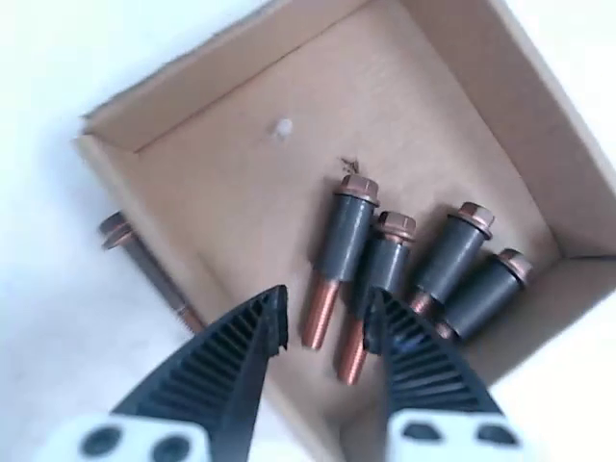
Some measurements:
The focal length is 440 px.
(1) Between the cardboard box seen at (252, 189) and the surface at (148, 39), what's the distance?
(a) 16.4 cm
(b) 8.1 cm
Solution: b
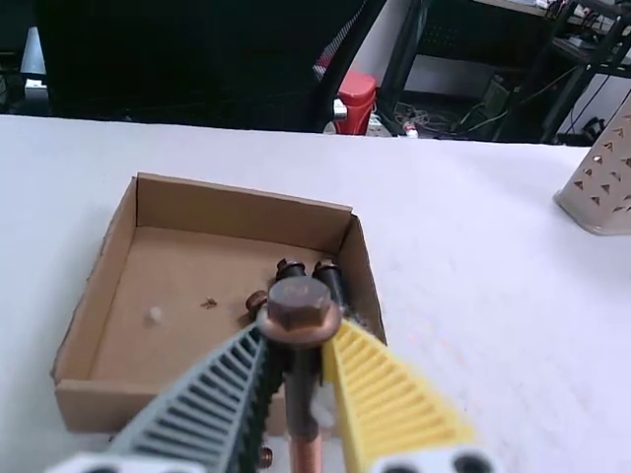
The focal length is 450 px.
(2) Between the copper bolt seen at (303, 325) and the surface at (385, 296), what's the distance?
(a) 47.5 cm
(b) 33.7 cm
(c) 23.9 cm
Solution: c
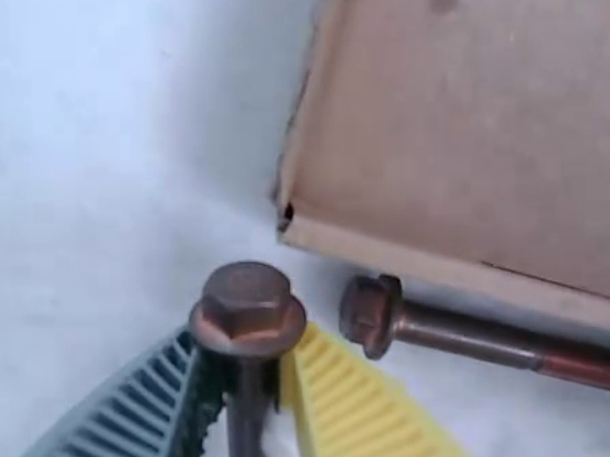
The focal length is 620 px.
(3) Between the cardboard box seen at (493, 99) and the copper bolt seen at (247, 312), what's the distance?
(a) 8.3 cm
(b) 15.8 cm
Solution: a
